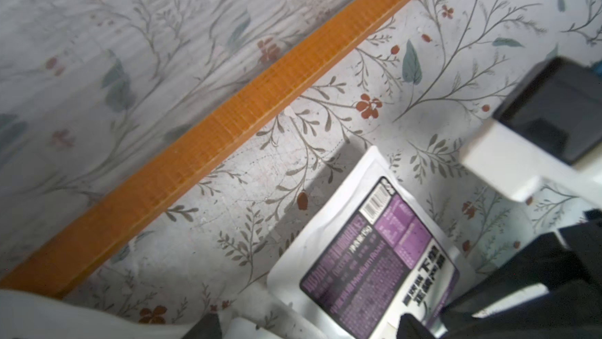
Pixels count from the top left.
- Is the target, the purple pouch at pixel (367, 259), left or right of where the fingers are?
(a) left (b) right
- (b) right
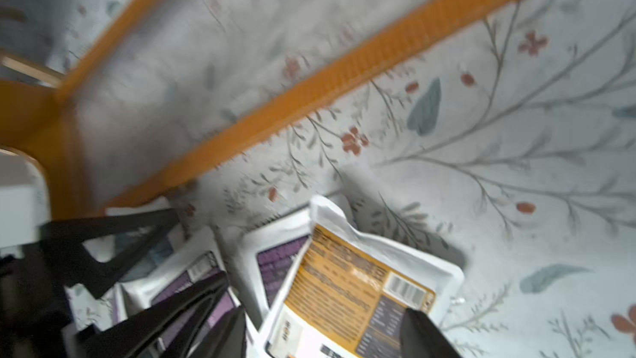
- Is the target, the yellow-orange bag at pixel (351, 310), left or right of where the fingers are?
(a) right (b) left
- (a) right
